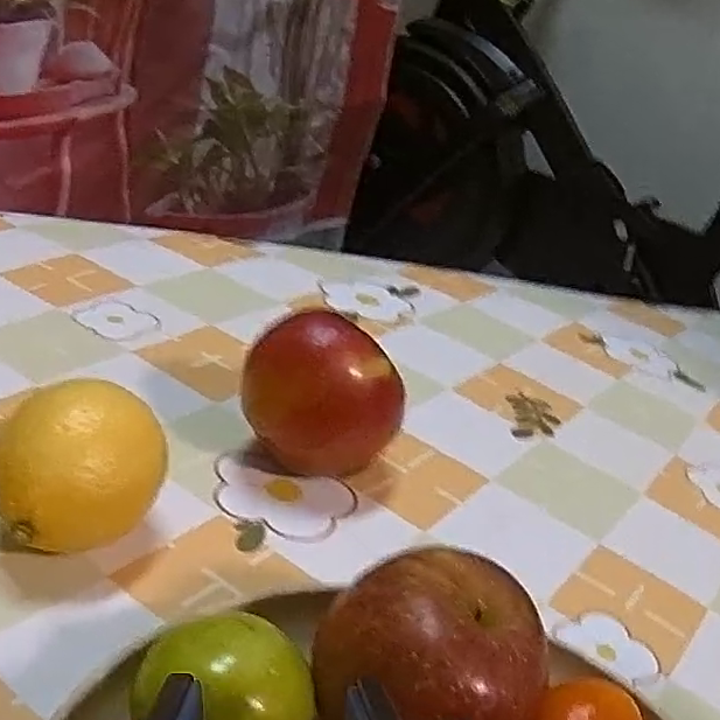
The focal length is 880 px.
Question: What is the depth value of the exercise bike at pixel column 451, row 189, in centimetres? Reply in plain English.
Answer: I'd say 139.2cm.

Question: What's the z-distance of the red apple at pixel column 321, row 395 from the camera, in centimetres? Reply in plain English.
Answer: It's 31.2cm away.

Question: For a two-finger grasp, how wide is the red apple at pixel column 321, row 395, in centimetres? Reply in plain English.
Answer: The red apple at pixel column 321, row 395: about 5.7cm.

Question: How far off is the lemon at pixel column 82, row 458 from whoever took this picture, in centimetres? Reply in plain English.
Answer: The lemon at pixel column 82, row 458 sits about 26.2cm away.

